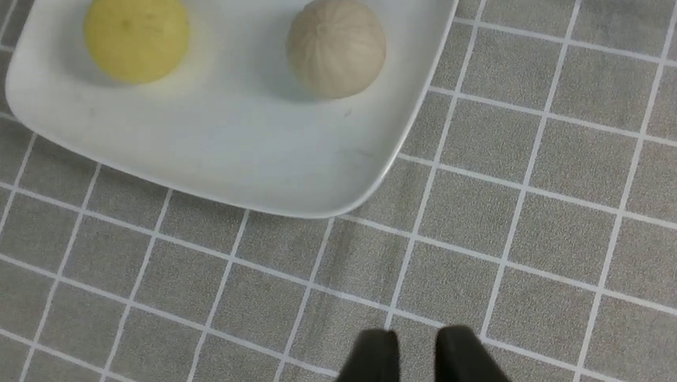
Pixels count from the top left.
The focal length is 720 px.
How much distance separates the camera from point (392, 70)?
roughly 39.2 centimetres
nearer the camera? point (56, 192) or point (483, 324)
point (483, 324)
How far is point (126, 55) from where the picture was taken?
roughly 40.1 centimetres
What's the 3D distance point (126, 55) to point (483, 324)?
roughly 23.9 centimetres
Give me the direct distance from point (392, 70) to point (56, 192).
roughly 22.3 centimetres
What's the camera depth reading for point (368, 208)?
roughly 39.4 centimetres
